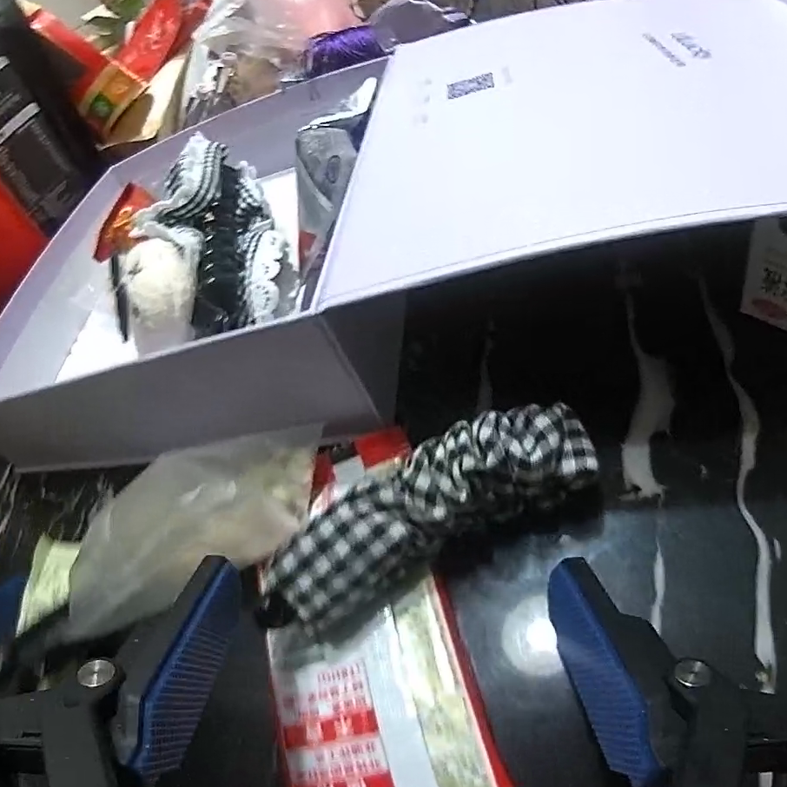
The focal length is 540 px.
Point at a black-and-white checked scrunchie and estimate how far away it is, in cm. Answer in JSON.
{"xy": [433, 505], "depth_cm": 12.4}
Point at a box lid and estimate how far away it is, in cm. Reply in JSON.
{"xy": [667, 115], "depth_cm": 12.0}
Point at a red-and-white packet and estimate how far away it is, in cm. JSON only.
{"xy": [398, 749], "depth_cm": 11.2}
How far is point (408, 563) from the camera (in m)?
0.133
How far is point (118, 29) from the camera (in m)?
0.446
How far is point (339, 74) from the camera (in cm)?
26.2
